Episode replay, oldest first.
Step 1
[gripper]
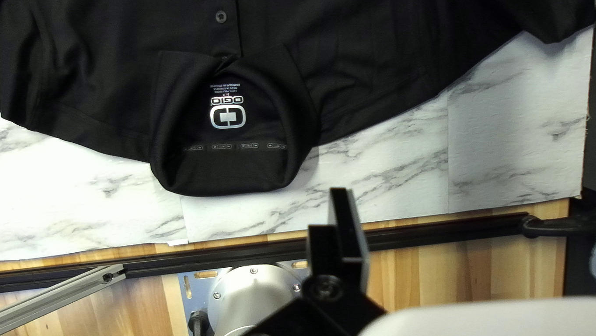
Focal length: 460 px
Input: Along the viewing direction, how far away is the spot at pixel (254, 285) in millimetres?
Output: around 491 millimeters
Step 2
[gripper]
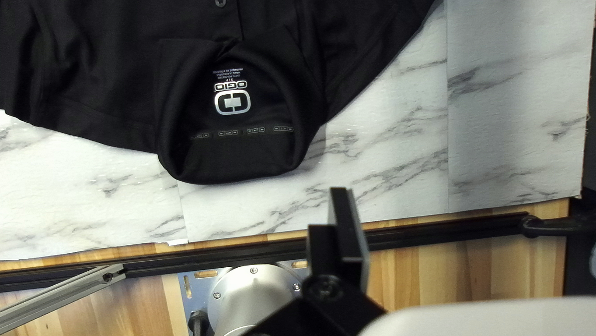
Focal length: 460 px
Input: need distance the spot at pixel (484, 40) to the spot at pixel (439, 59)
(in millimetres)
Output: around 49 millimeters
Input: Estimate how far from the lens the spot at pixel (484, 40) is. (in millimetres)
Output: around 493 millimeters
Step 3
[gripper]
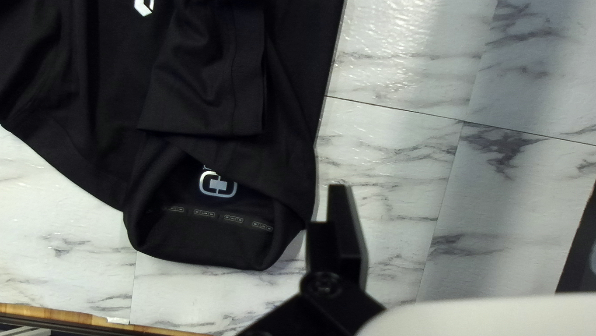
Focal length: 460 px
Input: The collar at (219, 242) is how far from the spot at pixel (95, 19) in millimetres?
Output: around 239 millimeters
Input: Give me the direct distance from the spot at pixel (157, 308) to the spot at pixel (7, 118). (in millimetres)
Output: around 241 millimeters
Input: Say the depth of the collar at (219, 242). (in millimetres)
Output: around 467 millimeters
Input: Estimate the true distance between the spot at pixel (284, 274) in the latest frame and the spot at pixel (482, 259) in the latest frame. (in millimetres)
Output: around 218 millimeters
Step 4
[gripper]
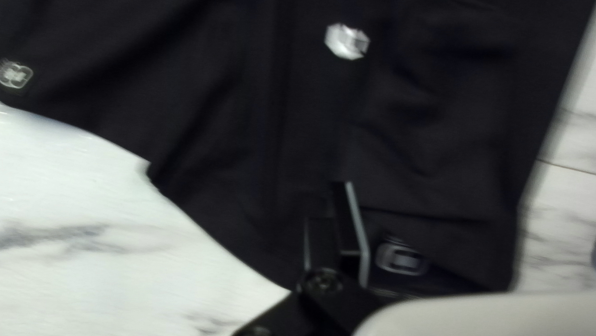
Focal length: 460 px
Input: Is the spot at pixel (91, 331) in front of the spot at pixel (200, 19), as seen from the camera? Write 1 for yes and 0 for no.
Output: 0
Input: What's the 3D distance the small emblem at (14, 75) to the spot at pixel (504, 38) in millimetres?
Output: around 343 millimeters
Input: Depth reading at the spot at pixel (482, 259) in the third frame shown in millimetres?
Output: around 507 millimeters
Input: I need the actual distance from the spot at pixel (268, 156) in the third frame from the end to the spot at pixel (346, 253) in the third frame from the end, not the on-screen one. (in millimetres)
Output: around 392 millimeters
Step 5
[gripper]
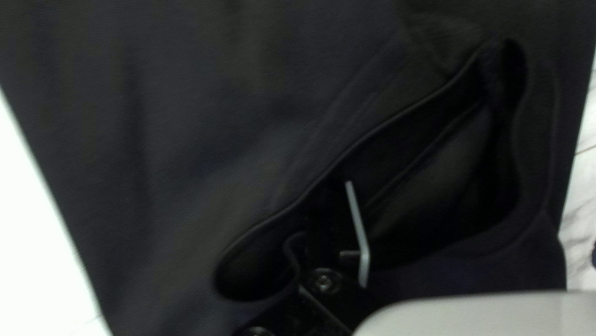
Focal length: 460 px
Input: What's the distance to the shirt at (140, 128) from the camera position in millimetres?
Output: around 142 millimeters
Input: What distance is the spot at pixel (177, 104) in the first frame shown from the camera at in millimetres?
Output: around 467 millimeters
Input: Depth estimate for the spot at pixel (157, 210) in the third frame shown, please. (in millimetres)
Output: around 450 millimeters
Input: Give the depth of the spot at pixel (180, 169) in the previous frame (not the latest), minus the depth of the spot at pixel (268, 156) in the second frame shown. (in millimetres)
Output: -153 millimeters
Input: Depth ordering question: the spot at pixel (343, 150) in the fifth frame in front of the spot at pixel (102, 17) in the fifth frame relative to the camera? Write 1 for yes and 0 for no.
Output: 0
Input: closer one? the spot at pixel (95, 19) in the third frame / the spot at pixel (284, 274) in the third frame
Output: the spot at pixel (95, 19) in the third frame
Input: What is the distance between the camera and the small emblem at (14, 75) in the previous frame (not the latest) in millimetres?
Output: around 312 millimeters
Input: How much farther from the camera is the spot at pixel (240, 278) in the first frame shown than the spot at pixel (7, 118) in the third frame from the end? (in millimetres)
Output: 79 millimeters
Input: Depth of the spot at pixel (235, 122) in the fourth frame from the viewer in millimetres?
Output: around 341 millimeters
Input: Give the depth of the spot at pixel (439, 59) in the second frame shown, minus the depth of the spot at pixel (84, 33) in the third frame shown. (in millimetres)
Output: 71 millimeters
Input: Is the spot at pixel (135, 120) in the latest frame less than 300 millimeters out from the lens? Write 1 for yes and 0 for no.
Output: 1
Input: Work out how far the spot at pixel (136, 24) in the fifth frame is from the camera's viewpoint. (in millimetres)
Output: around 131 millimeters
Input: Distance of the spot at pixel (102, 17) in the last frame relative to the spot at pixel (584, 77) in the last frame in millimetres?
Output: around 195 millimeters
